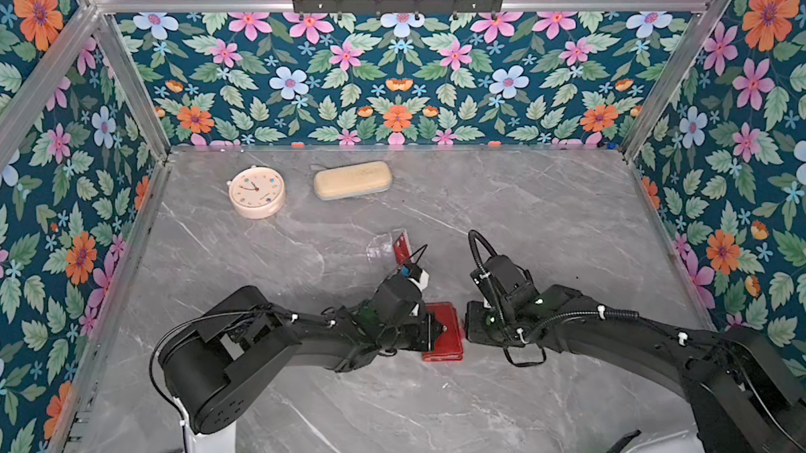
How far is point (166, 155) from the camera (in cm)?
125.3
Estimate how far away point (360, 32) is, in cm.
102.7
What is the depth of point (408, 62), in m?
1.079
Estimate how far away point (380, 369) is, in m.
0.886
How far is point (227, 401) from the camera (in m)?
0.481
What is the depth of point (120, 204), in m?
1.106
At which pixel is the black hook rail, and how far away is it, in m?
(380, 6), 0.938 m
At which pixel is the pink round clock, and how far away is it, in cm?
(257, 191), 111.9 cm
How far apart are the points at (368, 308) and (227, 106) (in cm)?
66.3
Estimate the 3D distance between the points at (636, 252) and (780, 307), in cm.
26.2
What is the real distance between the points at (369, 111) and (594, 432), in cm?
80.0
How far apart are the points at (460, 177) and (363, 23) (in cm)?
42.6
